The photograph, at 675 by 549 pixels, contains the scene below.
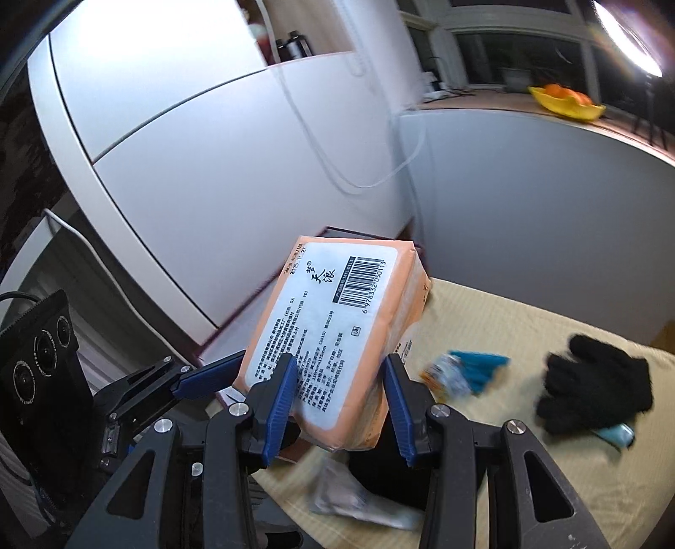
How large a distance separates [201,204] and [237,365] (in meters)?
0.269

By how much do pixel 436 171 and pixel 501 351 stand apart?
0.524 meters

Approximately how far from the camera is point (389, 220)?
678 millimetres

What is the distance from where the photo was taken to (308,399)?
0.377 feet

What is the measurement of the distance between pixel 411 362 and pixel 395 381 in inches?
9.65

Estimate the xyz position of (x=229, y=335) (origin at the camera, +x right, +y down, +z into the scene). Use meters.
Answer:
(-0.166, 0.064, 0.369)

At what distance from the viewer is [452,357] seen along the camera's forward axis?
301mm

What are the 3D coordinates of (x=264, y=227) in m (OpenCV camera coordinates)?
(-0.122, -0.109, 0.408)

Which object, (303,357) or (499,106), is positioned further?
(499,106)

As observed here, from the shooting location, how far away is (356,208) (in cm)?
56.5

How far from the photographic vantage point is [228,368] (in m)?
0.151

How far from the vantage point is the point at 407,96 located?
22.82 inches

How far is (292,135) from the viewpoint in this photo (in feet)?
1.270

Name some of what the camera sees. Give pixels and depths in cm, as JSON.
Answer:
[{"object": "desk", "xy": [527, 338], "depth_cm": 27.6}]

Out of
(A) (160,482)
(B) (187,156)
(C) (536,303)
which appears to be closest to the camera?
(A) (160,482)

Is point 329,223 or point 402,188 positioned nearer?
point 329,223

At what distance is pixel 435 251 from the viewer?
2.718ft

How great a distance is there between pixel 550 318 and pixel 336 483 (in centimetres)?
35.1
